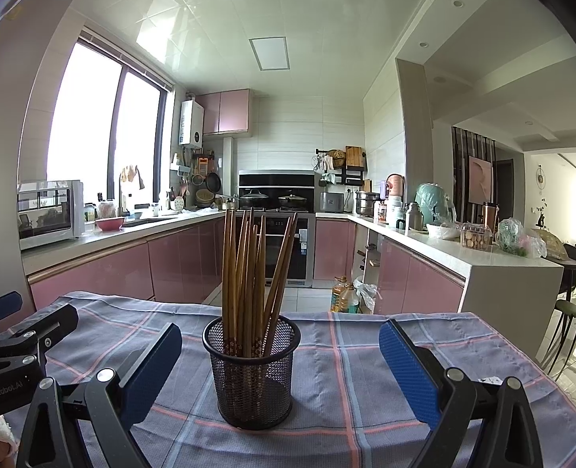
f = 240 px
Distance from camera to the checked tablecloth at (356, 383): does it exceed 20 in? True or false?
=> false
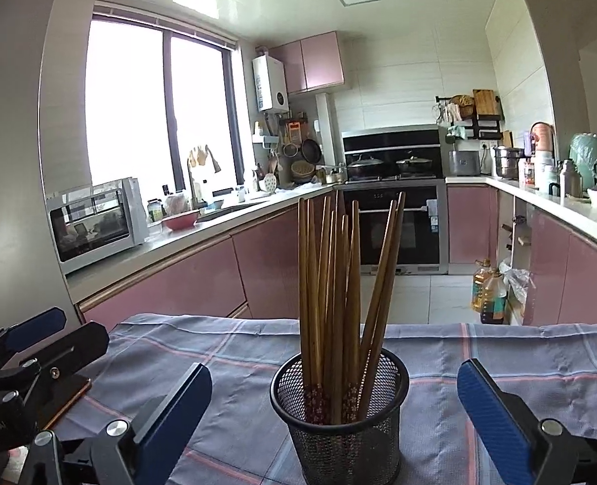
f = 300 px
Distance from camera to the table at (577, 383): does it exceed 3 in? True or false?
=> true
